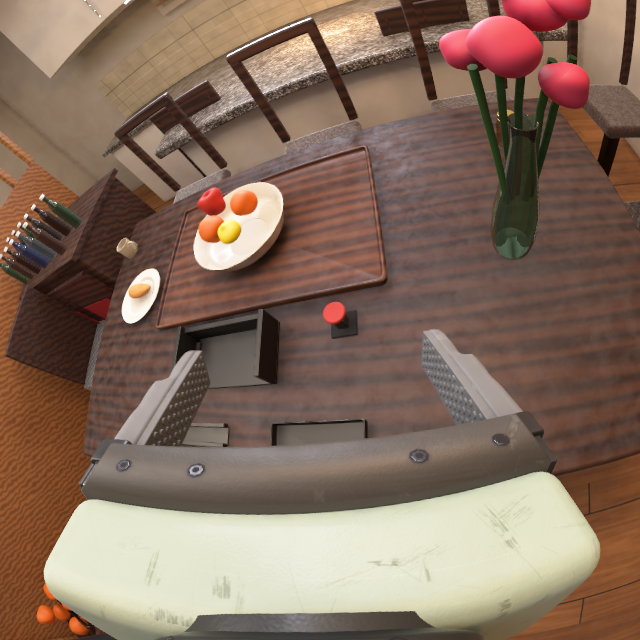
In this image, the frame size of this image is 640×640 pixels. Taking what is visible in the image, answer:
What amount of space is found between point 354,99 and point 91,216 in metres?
1.445

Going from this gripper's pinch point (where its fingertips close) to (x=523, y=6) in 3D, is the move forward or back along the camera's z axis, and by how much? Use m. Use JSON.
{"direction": "forward", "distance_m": 0.075}

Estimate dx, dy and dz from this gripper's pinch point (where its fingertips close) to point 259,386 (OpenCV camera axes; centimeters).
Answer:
(-16.1, 16.2, 71.2)

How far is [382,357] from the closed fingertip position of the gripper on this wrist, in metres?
0.631

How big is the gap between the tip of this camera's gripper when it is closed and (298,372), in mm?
694

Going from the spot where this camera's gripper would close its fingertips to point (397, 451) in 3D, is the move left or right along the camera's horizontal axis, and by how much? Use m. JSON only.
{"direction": "right", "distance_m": 0.021}

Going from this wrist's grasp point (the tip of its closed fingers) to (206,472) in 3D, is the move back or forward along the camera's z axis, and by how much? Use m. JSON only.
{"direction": "back", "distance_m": 0.097}

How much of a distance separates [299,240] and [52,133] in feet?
13.447

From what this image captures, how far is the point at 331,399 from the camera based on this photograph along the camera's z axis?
2.562ft

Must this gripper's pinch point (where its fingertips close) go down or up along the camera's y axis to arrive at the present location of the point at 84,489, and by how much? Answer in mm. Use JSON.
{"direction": "down", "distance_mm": 21}

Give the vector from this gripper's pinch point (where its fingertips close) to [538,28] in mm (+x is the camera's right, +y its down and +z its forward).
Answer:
(312, -430, 95)

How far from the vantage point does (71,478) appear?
1689mm

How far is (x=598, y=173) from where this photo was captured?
0.687 meters

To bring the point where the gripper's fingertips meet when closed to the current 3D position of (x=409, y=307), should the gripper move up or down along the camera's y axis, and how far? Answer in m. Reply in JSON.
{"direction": "up", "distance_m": 0.050}

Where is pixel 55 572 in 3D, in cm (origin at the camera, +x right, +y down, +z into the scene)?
(-5.1, 4.9, 3.5)

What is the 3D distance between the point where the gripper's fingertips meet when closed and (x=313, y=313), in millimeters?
735

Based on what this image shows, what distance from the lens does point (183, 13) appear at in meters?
1.781

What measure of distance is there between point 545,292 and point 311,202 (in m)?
0.766

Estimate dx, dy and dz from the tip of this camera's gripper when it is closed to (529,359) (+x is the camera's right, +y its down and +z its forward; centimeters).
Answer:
(46.8, 6.8, 46.4)

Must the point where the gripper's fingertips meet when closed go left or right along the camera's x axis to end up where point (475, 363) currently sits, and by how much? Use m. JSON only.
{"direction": "right", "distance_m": 0.066}
